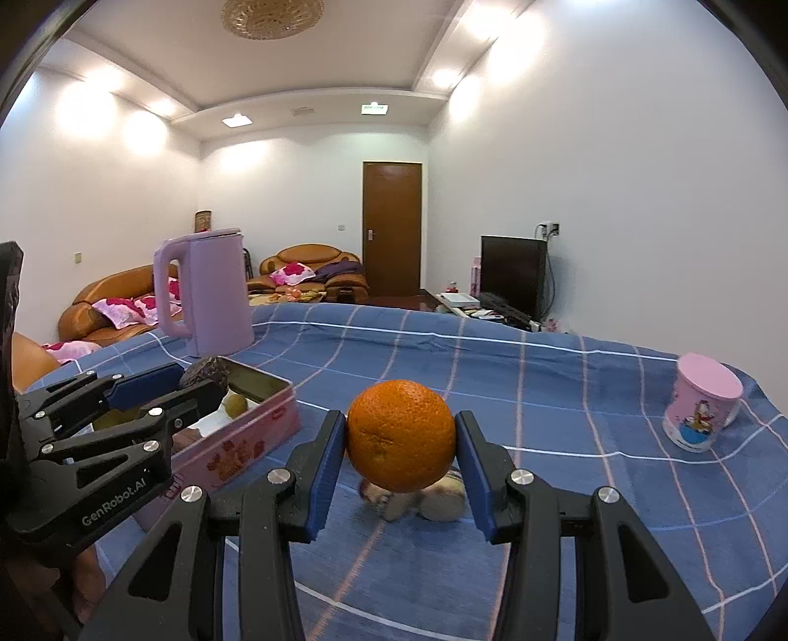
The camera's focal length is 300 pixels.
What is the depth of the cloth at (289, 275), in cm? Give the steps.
Real size ≈ 44.8 cm
Edge pixels: (274, 282), (309, 267)
Size in the image = sqrt((309 - 274)^2 + (282 - 267)^2) = 38 px
Distance from the camera = focal length * real size / size in the image = 300 * 44.8 / 38 = 353.7 cm
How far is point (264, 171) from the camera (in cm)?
363.9
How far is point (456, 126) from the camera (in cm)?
271.0
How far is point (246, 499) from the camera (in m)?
0.06
